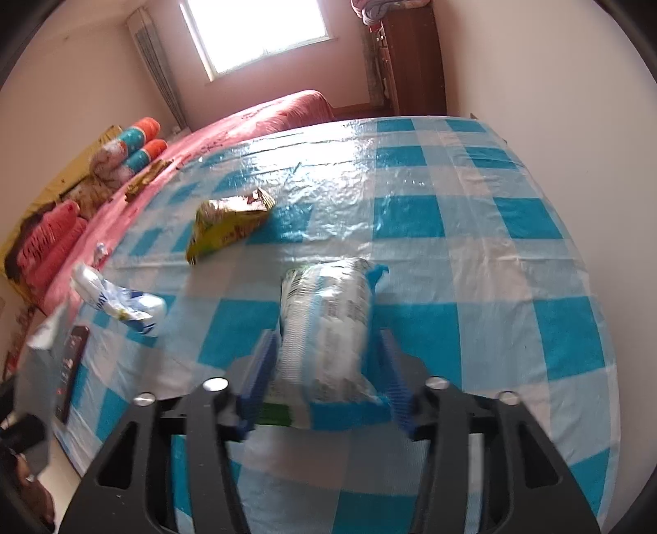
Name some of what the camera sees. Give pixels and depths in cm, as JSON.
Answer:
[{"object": "blue packet", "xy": [328, 324], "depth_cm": 11.4}]

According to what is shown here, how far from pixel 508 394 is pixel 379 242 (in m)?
0.14

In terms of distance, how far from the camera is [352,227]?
7.96 inches

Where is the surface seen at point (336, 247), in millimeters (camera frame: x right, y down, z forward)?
(4, -19, 192)

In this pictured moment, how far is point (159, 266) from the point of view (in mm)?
239

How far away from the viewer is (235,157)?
0.39m

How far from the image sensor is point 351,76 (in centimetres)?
194.8

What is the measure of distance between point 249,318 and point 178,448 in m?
0.11

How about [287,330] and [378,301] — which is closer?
[287,330]

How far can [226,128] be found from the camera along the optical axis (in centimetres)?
117.2

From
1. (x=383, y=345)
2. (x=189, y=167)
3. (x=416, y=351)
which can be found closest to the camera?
(x=383, y=345)

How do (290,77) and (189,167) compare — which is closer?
(189,167)

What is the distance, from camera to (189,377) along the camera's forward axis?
14.6 centimetres

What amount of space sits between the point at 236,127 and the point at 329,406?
132.6 centimetres

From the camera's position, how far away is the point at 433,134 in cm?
29.1

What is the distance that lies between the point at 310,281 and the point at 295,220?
0.350 feet

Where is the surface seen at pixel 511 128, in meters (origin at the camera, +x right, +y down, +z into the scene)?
(0.561, -0.446, 0.542)

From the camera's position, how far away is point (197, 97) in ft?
7.04
